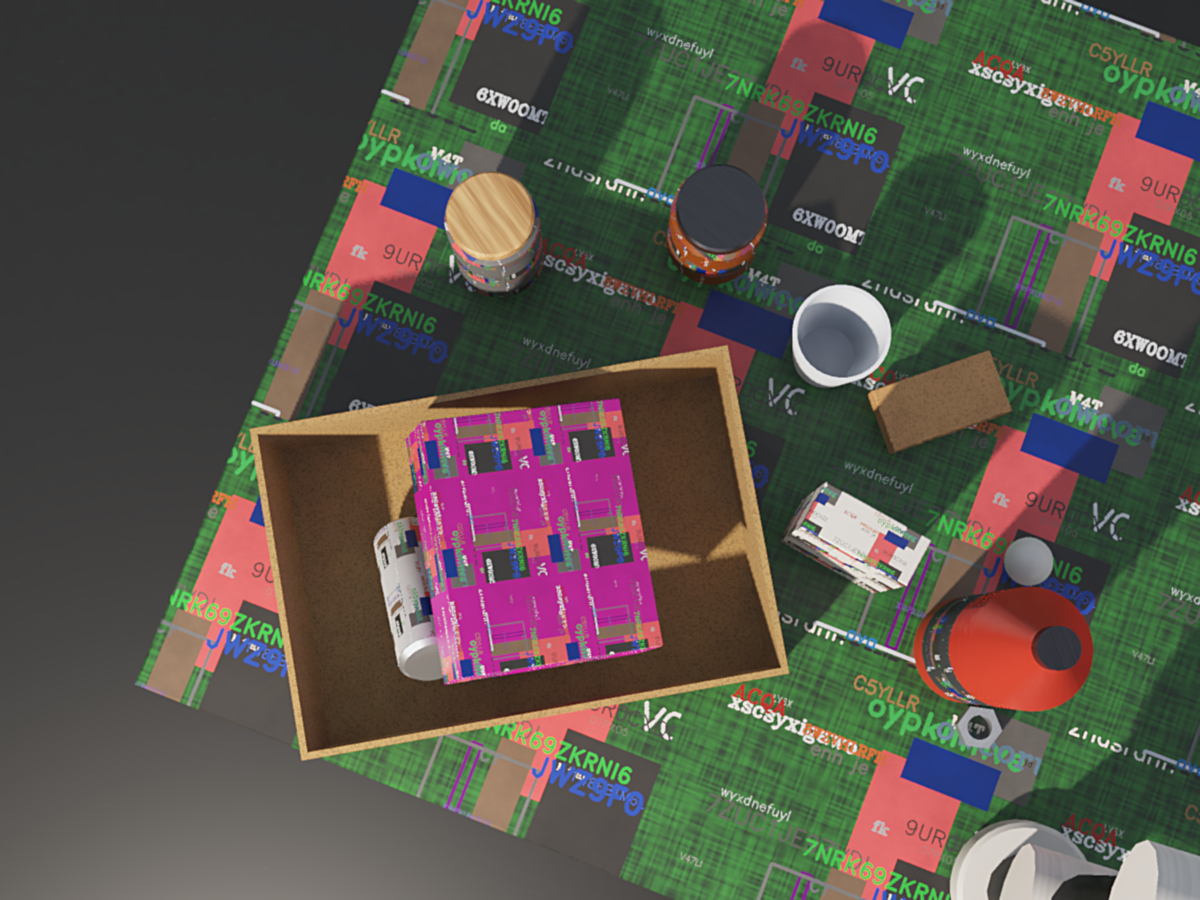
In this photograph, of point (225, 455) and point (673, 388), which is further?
point (225, 455)

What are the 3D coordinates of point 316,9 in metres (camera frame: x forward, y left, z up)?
(2.321, 0.362, 0.563)

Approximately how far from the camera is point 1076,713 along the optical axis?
1515mm

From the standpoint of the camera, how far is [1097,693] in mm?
1517

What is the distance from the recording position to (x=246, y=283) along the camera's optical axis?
228.1 centimetres

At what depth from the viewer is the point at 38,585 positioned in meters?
2.238

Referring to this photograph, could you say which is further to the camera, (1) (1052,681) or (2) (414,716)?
(2) (414,716)

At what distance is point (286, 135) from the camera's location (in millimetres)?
2302

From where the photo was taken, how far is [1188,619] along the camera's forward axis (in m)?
1.524

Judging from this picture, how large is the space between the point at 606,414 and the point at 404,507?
8.92 inches

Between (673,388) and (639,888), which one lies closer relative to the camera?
(673,388)

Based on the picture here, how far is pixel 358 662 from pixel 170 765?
794 mm

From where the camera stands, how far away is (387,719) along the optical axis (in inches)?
59.52

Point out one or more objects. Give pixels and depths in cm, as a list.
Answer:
- box (855,540): 136.5 cm
- bottle (1005,649): 125.7 cm

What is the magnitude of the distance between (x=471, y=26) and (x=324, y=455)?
39.5 centimetres

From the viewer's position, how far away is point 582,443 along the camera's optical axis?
139.3 centimetres

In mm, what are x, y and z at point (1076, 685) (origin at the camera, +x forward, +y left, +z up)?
(1277, -335, -166)

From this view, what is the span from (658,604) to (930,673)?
0.757ft
